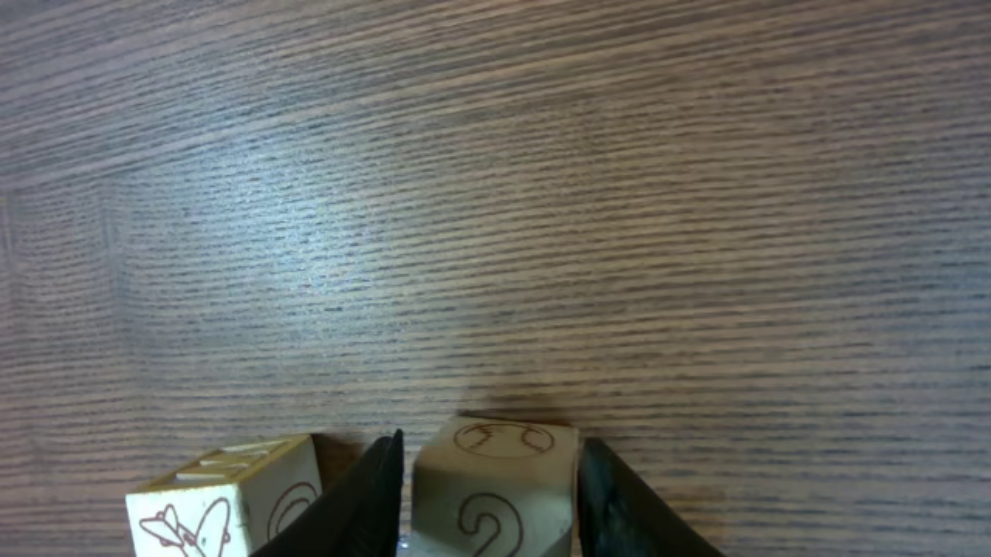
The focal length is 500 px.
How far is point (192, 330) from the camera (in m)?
0.136
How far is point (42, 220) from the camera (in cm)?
14.4
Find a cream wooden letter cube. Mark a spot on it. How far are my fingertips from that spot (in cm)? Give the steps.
Where the fingertips would meet: pixel (489, 462), depth: about 9.5 cm
Cream wooden letter cube: pixel (493, 471), depth: about 8.9 cm
Ahead = object depth - fingertip depth = 8.9 - 9.5 = -0.6 cm
Right of the fingertips: about 0.1 cm
Down from the fingertips: about -0.1 cm
Distance = sqrt(ahead^2 + right^2 + down^2) = sqrt((-0.6)^2 + 0.1^2 + (-0.1)^2) = 0.6 cm
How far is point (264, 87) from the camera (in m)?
0.128
